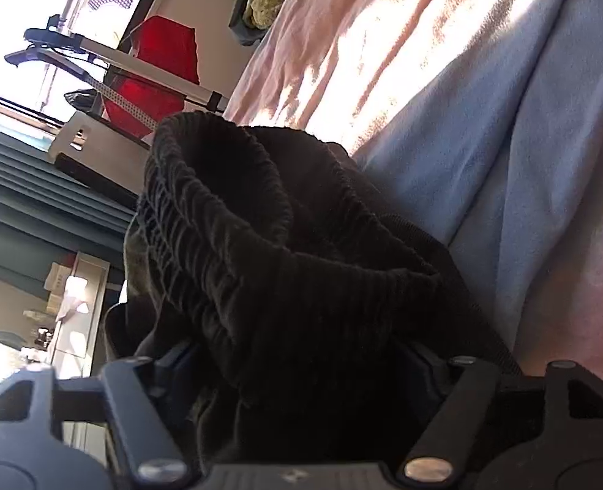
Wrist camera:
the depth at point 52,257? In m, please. That's 1.948 metres.
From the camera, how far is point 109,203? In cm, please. About 182.3 centimetres from the camera.
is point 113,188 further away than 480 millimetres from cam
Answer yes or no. yes
